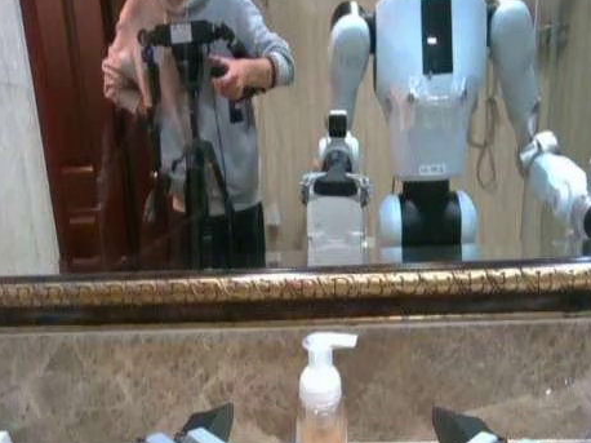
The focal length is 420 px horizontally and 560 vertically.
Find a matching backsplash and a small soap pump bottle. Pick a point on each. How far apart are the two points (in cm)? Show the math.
Matching backsplash: pixel (558, 377), depth ≈ 48.5 cm
Small soap pump bottle: pixel (323, 419), depth ≈ 39.0 cm
Offset in the image plane ≈ 27.9 cm
Depth offset = 48.5 - 39.0 = 9.5 cm
Total distance = sqrt(offset in the image plane^2 + depth offset^2) = sqrt(27.9^2 + 9.5^2) = 29.5 cm
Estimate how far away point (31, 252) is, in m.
1.01
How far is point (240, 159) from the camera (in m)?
1.44
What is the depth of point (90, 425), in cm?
53.0
